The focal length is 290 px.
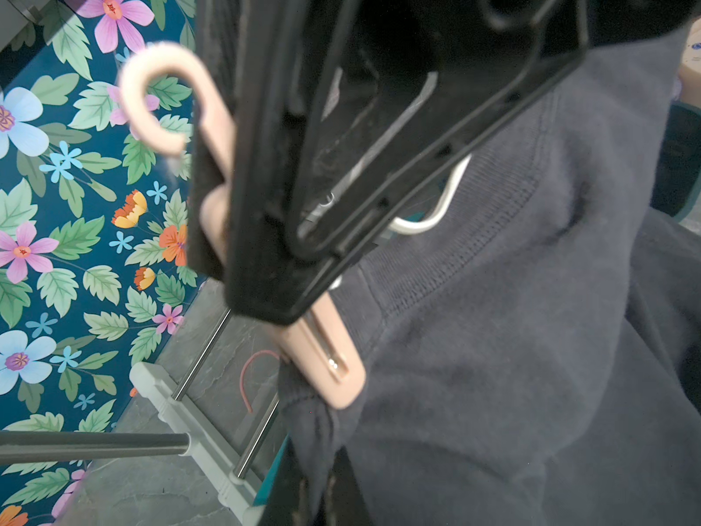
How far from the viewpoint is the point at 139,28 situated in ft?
1.28

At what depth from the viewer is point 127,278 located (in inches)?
17.87

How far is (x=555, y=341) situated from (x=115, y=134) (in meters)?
0.54

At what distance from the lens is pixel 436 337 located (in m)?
0.10

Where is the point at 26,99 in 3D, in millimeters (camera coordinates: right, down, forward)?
(-388, -185, 311)

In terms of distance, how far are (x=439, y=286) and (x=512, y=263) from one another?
0.03 m

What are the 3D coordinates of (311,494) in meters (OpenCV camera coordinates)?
(-0.009, 0.049, 0.065)

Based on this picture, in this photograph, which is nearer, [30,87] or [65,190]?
[30,87]

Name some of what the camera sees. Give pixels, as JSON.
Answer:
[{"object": "hanger", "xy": [214, 132]}]

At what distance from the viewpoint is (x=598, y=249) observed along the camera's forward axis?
11.9cm

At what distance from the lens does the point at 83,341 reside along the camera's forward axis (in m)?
0.42

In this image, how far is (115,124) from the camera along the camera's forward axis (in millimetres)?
394

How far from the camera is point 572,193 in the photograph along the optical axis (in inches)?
4.70

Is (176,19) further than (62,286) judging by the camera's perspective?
Yes

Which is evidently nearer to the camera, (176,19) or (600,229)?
(600,229)

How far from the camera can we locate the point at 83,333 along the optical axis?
0.42 meters

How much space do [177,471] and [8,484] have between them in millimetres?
262
